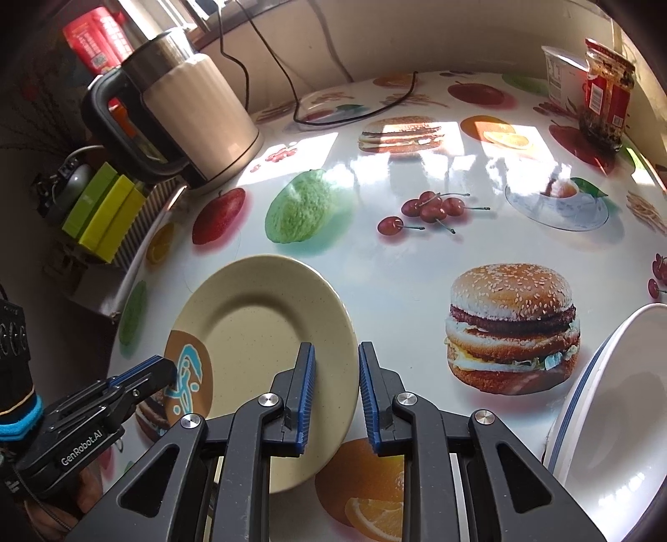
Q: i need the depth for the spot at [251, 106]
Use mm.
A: Around 429 mm.
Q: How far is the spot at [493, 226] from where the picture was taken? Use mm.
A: Depth: 155 mm.
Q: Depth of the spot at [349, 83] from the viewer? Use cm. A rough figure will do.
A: The depth is 35 cm.
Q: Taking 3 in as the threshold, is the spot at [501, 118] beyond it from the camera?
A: yes
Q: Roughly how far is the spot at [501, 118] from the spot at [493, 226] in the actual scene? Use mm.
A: Close to 176 mm.
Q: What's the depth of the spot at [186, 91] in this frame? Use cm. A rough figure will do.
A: The spot at [186, 91] sits about 20 cm away.
